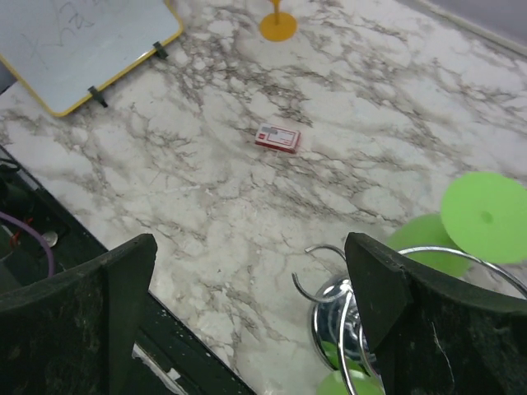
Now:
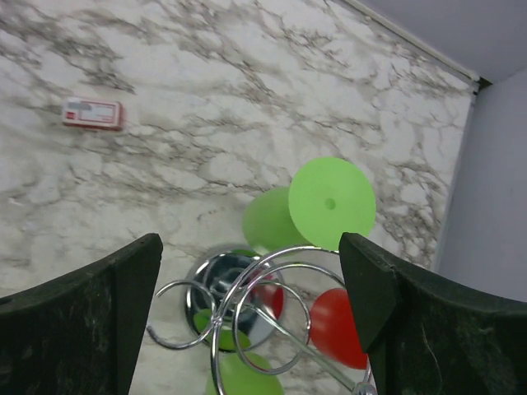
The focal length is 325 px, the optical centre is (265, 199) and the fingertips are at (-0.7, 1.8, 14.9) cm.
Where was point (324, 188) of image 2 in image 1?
[480, 202]
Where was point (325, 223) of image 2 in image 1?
[482, 236]
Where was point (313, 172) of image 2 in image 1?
[470, 184]
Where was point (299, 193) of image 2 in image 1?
[453, 205]
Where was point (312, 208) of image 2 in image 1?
[467, 221]
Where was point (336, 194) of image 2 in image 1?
[493, 208]
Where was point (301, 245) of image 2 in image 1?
[454, 250]
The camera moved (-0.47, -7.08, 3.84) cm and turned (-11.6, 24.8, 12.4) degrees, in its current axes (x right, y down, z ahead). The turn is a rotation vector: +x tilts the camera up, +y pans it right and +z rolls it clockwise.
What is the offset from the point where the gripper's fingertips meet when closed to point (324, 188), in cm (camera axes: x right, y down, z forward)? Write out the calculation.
Match in image 1: (480, 202)
Lens distortion: small
Corrected for the turn = (480, 202) rotated by (11.6, -24.8, -12.4) degrees = (308, 113)
Parallax in y = 113 - 188 = -75 px
Pixels from centre = 113 - 199 = -86 px
Depth = (focal length * move down - pixels from centre * move ahead) / parallax = (325 * (-7.08) - (-86) * 3.84) / (-75) = (-2301 - (-330.24)) / (-75) = -1970.76 / (-75) = 26.3 cm
Right of the camera = (x - centre x) * depth / focal length = (324 - 265) * 26.3 / 325 = 4.8 cm
Down from the camera = (y - centre y) * depth / focal length = (188 - 199) * 26.3 / 325 = -0.9 cm
From the fingertips = (right, down, depth) - fingertips = (4.8, -0.9, 26.3) - (-0.7, 1.8, 14.9) = (5.5, -2.7, 11.4) cm
Would closing now pinch that exact spot? no
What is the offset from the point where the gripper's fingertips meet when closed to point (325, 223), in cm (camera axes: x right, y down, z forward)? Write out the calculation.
Match in image 1: (482, 236)
Lens distortion: small
Corrected for the turn = (482, 236) rotated by (11.6, -24.8, -12.4) degrees = (313, 142)
Parallax in y = 142 - 223 = -81 px
Pixels from centre = 142 - 199 = -57 px
Depth = (focal length * move down - pixels from centre * move ahead) / parallax = (325 * (-7.08) - (-57) * 3.84) / (-81) = (-2301 - (-218.88)) / (-81) = -2082.12 / (-81) = 25.7 cm
Right of the camera = (x - centre x) * depth / focal length = (325 - 265) * 25.7 / 325 = 4.7 cm
Down from the camera = (y - centre y) * depth / focal length = (223 - 199) * 25.7 / 325 = 1.9 cm
From the fingertips = (right, down, depth) - fingertips = (4.7, 1.9, 25.7) - (-0.7, 1.8, 14.9) = (5.4, 0.1, 10.8) cm
Would closing now pinch that exact spot? no
